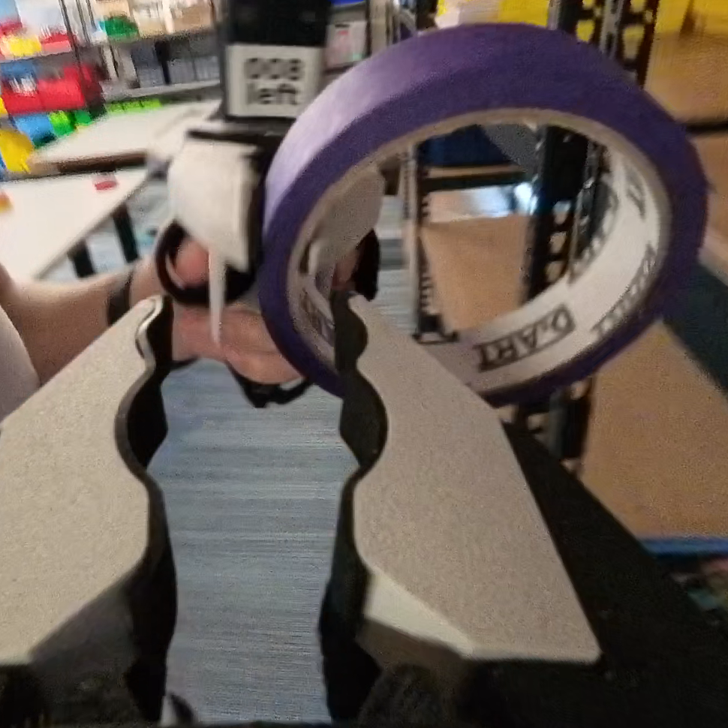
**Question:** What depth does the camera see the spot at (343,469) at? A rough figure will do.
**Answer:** Its depth is about 195 cm.

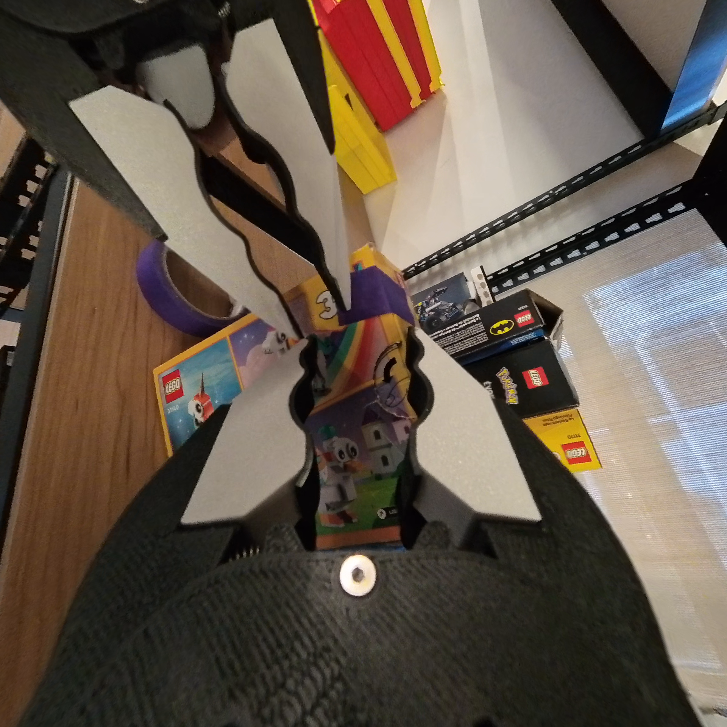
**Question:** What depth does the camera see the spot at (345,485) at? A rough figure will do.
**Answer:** Its depth is about 16 cm.

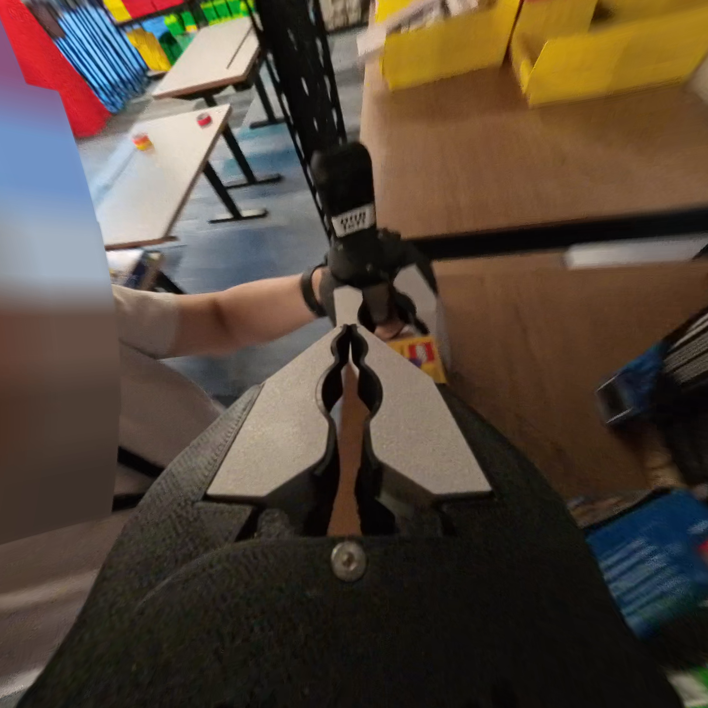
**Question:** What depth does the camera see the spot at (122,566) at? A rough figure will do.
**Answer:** Its depth is about 5 cm.

